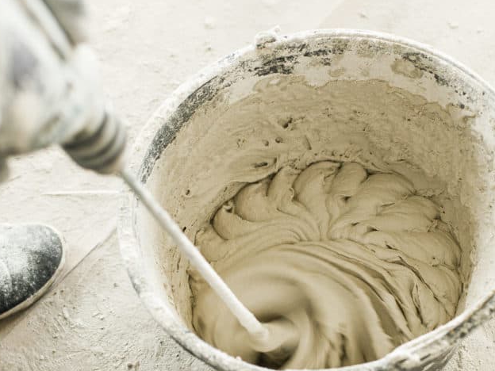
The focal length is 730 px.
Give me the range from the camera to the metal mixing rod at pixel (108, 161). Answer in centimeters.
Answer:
Approx. 58.4 centimeters
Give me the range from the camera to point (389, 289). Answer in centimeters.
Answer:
Approx. 94.6 centimeters
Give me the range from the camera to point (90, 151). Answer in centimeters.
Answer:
Approx. 57.1 centimeters
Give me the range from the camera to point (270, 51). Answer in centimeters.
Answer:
Approx. 83.4 centimeters
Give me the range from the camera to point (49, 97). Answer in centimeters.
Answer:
Approx. 51.5 centimeters
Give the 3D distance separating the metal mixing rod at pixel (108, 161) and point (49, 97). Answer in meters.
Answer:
Approx. 0.082 meters
